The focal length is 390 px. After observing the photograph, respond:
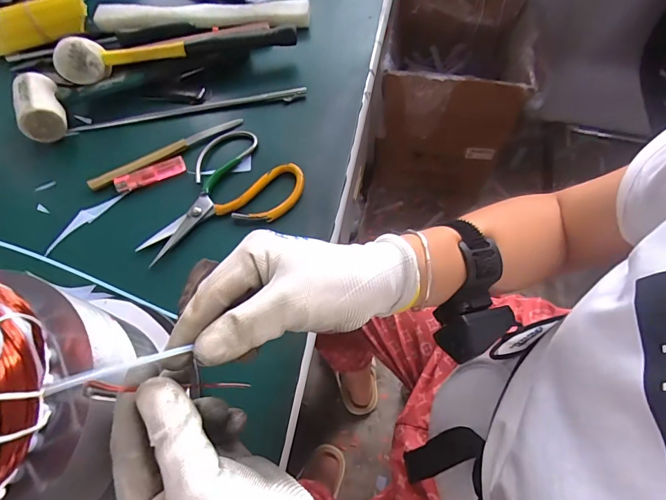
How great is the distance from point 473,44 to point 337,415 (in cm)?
116.8

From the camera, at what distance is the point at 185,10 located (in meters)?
0.544

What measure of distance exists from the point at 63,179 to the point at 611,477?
0.564 m

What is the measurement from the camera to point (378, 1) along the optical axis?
0.556m

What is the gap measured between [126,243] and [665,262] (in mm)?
445

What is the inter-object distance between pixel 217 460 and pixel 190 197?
30.2 centimetres

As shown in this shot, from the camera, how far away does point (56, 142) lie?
48.2 cm

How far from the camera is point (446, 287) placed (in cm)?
28.8

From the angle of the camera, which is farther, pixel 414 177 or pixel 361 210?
pixel 414 177

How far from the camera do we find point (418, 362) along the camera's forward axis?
574 mm

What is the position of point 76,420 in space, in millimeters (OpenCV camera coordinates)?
(-140, 93, 211)

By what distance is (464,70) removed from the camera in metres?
1.320

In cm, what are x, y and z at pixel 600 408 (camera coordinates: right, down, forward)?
(14.8, 8.8, 21.5)

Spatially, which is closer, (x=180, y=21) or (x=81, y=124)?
(x=81, y=124)

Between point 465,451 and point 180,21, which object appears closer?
point 465,451

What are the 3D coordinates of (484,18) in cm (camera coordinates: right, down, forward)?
(43.1, -65.8, 110.4)

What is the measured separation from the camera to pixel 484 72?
4.327ft

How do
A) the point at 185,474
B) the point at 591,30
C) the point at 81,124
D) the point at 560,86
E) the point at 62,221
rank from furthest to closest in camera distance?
the point at 560,86 > the point at 591,30 > the point at 81,124 > the point at 62,221 > the point at 185,474

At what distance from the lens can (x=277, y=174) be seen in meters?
0.435

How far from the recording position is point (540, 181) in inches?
51.93

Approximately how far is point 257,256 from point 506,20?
1231mm

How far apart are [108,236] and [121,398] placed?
26.6 cm

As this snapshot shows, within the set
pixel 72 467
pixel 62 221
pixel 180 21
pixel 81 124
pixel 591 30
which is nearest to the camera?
pixel 72 467
